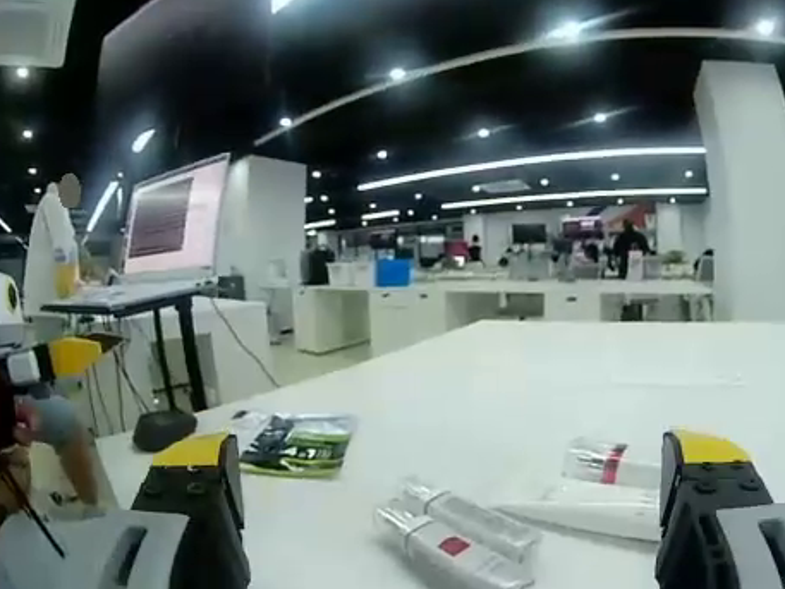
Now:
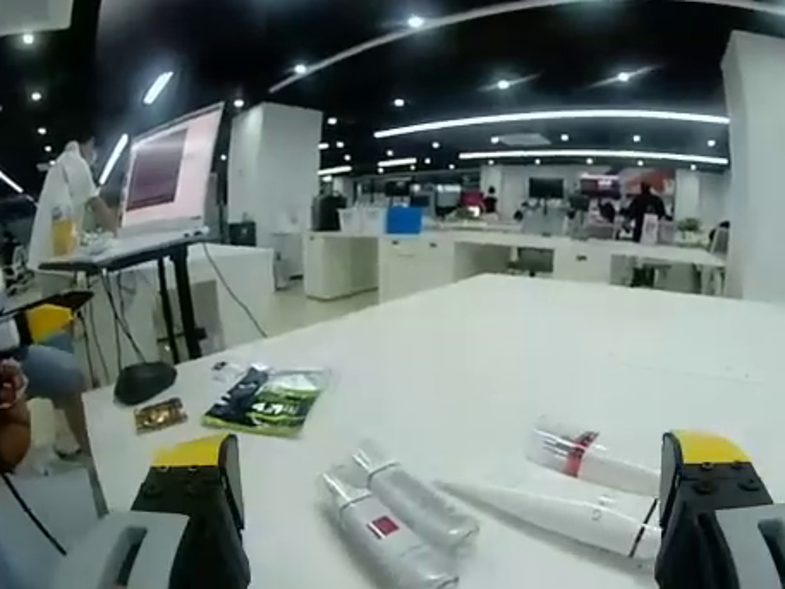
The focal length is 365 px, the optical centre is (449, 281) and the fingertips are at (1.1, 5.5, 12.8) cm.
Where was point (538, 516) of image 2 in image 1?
[587, 521]
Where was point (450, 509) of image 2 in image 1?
[511, 524]
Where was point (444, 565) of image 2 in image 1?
[519, 572]
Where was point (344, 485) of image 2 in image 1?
[401, 515]
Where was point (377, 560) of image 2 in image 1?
[452, 579]
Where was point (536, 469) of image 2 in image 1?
[575, 483]
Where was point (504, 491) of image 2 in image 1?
[549, 505]
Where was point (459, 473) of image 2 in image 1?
[502, 495]
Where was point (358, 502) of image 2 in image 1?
[419, 529]
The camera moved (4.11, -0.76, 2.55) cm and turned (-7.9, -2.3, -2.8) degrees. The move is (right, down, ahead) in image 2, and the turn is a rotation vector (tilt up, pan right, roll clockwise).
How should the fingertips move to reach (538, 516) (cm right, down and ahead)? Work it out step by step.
Same point in image 1: (587, 521)
Lens distortion: too large to triangulate
Depth by eye ≈ 19.8 cm
Right of the camera ≈ 5.9 cm
Down from the camera ≈ 15.4 cm
From the fingertips = (right, down, depth) − fingertips = (5.9, 15.4, 19.8) − (1.1, 5.5, 12.8) = (4.8, 9.9, 7.0) cm
Between the fingers? no
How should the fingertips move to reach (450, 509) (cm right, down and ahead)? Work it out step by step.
Same point in image 1: (511, 524)
Lens distortion: too large to triangulate
Depth by eye ≈ 18.9 cm
Right of the camera ≈ 0.1 cm
Down from the camera ≈ 13.7 cm
From the fingertips = (right, down, depth) − fingertips = (0.1, 13.7, 18.9) − (1.1, 5.5, 12.8) = (-1.0, 8.2, 6.1) cm
Between the fingers? no
